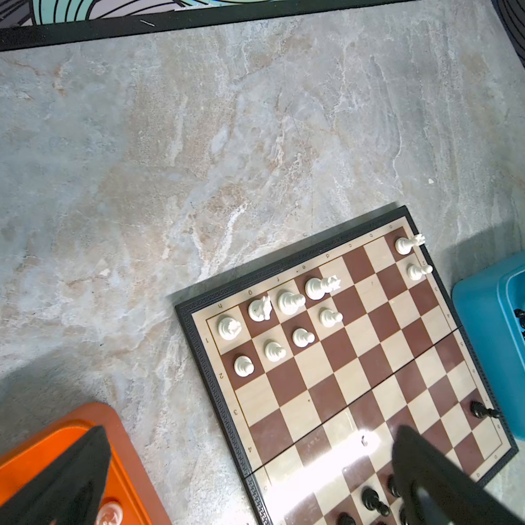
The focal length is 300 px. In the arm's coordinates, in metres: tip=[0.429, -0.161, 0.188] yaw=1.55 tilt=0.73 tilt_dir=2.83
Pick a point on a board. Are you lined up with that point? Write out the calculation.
Board: at (313, 416)
Going straight down, the gripper lands at: (197, 378)
Gap right in the picture ≈ 0.105 m
Gap up in the picture ≈ -0.033 m
Picture right, in the arm's axes = (cos(yaw), sin(yaw)) = (cos(1.55), sin(1.55)) = (0.021, 1.000)
Picture up, in the arm's axes = (-sin(yaw), cos(yaw)) = (-1.000, 0.021)
Move = gap right · picture right + gap up · picture up = 0.105 · (0.021, 1.000) + (-0.033) · (-1.000, 0.021) = (0.035, 0.104) m
New position = tip + move = (0.429, -0.161) + (0.035, 0.104) = (0.464, -0.057) m
Distance to move = √(0.035² + 0.104²) = 0.110 m
Lined up (within 0.02 m)? 0.110 ≥ 0.02, so no
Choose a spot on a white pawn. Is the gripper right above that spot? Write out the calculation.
White pawn: at (403, 245)
Going straight down, the gripper lands at: (197, 378)
Gap right in the picture ≈ 0.221 m
Gap up in the picture ≈ 0.127 m
Picture right, in the arm's axes = (cos(yaw), sin(yaw)) = (cos(1.55), sin(1.55)) = (0.021, 1.000)
Picture up, in the arm's axes = (-sin(yaw), cos(yaw)) = (-1.000, 0.021)
Move = gap right · picture right + gap up · picture up = 0.221 · (0.021, 1.000) + 0.127 · (-1.000, 0.021) = (-0.122, 0.224) m
New position = tip + move = (0.429, -0.161) + (-0.122, 0.224) = (0.307, 0.063) m
Distance to move = √((-0.122)² + 0.224²) = 0.255 m
Lined up (within 0.02 m)? 0.255 ≥ 0.02, so no
